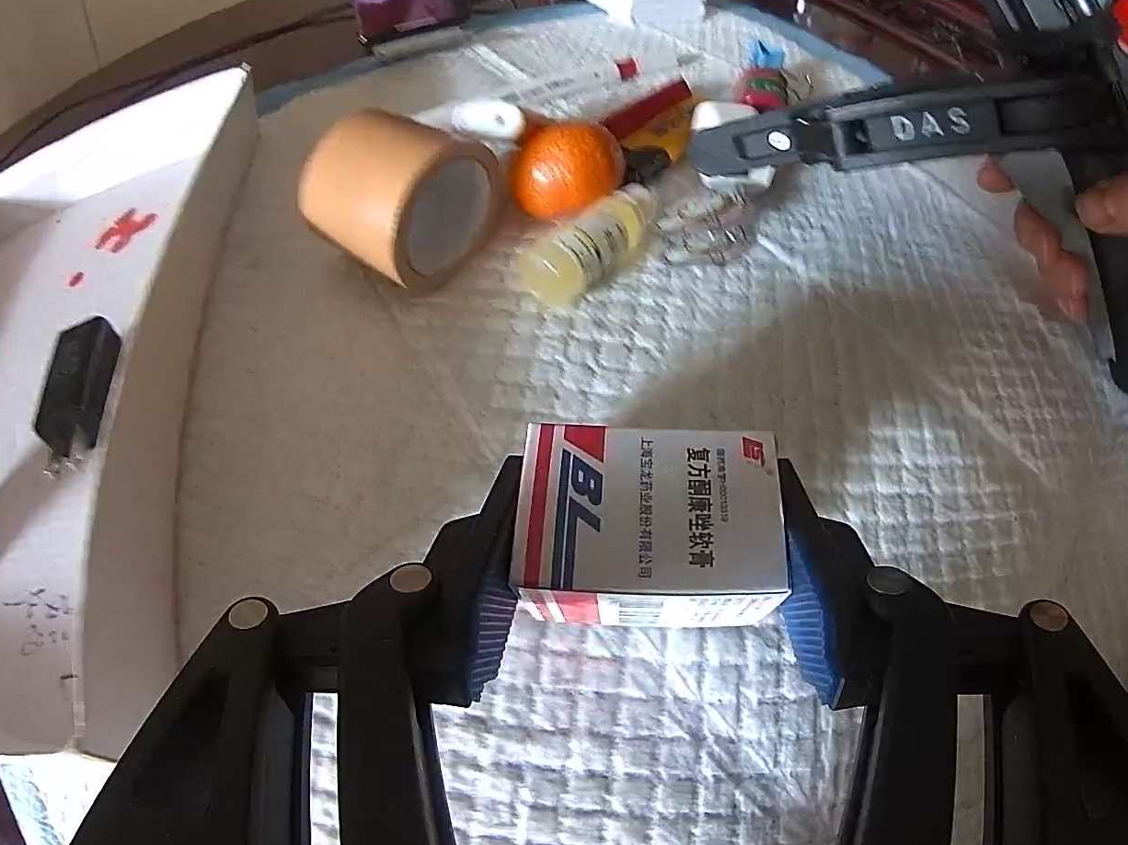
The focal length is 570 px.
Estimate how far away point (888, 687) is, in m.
0.054
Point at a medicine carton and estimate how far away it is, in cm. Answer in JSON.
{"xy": [652, 519], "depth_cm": 9.4}
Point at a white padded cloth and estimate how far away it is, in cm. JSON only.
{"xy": [837, 335], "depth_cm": 17.9}
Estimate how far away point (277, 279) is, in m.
0.173
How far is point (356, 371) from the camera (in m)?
0.152
